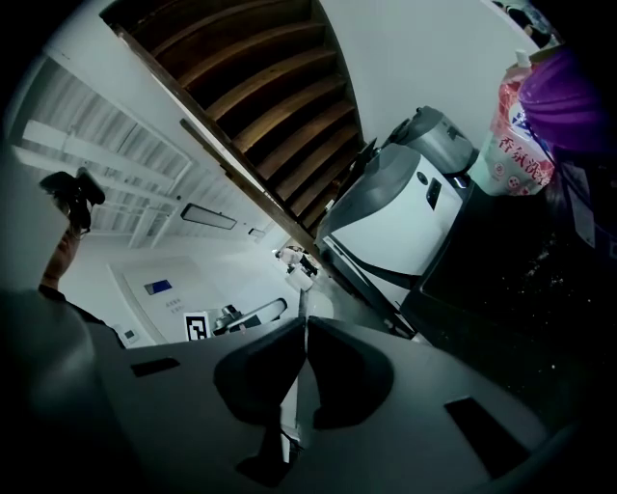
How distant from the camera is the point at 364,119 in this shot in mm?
1171

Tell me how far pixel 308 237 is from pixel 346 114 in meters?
1.341

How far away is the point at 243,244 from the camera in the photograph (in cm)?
399.2

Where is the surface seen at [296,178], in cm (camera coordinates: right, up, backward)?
(-9.4, 63.0, -129.7)

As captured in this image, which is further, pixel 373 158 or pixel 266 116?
pixel 266 116

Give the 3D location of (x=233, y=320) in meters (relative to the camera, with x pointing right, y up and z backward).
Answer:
(-0.131, -0.135, -0.229)

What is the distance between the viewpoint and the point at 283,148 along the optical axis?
105.7cm

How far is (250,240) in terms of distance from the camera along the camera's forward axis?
4645 millimetres

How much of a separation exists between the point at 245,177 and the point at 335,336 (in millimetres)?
1834

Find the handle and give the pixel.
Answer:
(303, 303)

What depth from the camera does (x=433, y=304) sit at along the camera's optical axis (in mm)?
179

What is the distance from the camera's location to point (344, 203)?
48.4cm

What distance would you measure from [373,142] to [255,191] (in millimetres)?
1380

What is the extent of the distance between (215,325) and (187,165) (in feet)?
5.082

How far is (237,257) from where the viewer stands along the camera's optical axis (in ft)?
10.102

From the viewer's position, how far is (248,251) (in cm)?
385.4

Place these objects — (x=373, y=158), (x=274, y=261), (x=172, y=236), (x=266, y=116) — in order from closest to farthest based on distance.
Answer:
(x=373, y=158), (x=266, y=116), (x=172, y=236), (x=274, y=261)

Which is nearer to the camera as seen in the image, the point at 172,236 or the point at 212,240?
the point at 172,236
